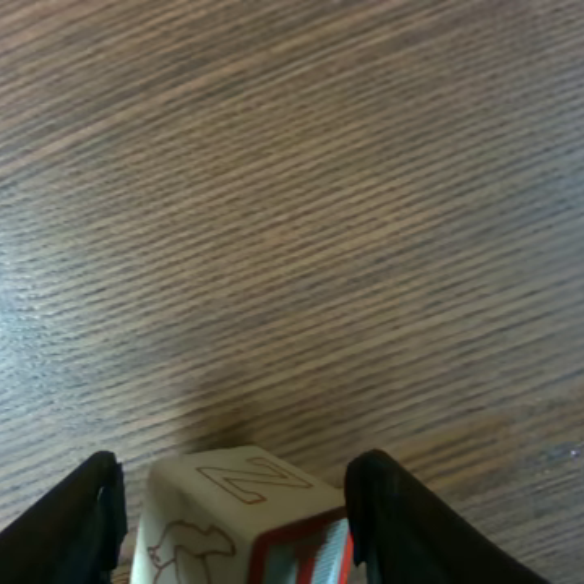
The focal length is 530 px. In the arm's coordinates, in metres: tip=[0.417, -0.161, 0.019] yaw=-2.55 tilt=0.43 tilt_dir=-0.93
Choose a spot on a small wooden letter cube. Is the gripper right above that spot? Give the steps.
Small wooden letter cube: at (240, 524)
Going straight down, the gripper lands at: (239, 479)
Offset right in the image ~ 0.001 m
Offset up in the image ~ -0.003 m
Image right, in the arm's axes = (cos(yaw), sin(yaw)) = (cos(-2.55), sin(-2.55)) = (-0.830, -0.558)
Image up, in the arm's axes = (-sin(yaw), cos(yaw)) = (0.558, -0.830)
Move = offset right * image right + offset up * image up = 0.001 * (-0.830, -0.558) + (-0.003) * (0.558, -0.830) = (-0.003, 0.002) m
New position = tip + move = (0.417, -0.161) + (-0.003, 0.002) = (0.414, -0.159) m
Distance to move = sqrt((-0.003)**2 + 0.002**2) = 0.004 m
Lined up (within 0.02 m)? 0.004 < 0.02, so yes
